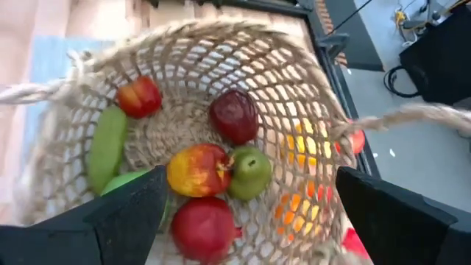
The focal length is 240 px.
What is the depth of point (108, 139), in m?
0.328
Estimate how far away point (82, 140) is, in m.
0.322
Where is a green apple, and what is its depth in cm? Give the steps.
Location: (250, 171)
Edge pixels: (248, 200), (252, 146)
Apparent size = √((252 − 248)² + (200 − 146)²) = 54 px
Real size ≈ 7.6 cm
Depth = focal length × real size / apparent size = 240 × 7.6 / 54 = 33.8 cm
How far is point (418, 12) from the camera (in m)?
2.599
